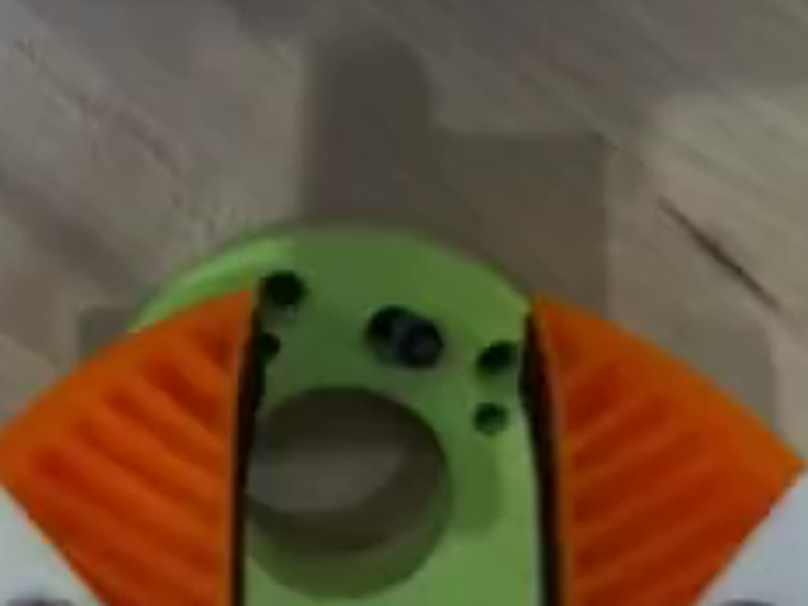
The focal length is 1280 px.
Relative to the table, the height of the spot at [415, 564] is 0.7 inches.
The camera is 8.7 inches above the table.
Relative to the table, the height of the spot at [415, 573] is 0.8 inches.
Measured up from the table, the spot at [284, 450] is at 0.0 inches.
